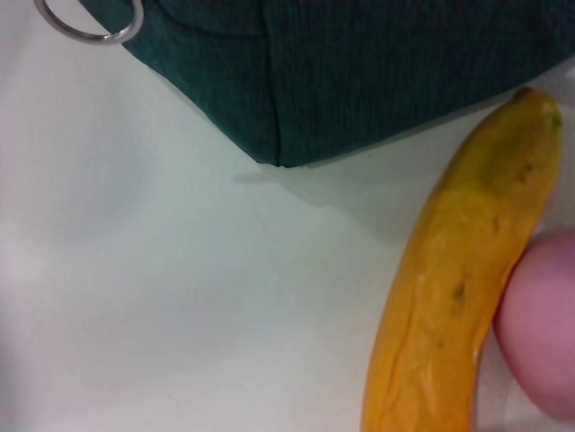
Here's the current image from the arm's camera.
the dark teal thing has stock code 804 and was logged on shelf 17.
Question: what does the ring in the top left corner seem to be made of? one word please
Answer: metal

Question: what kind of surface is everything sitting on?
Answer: it's all on a plain, whitish surface.

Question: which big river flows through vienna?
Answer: the danube flows through vienna.

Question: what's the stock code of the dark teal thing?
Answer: stock code 804

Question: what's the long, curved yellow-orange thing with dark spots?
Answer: a banana, real or fake

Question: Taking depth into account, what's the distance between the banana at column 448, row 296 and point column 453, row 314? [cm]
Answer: 0.6 centimetres

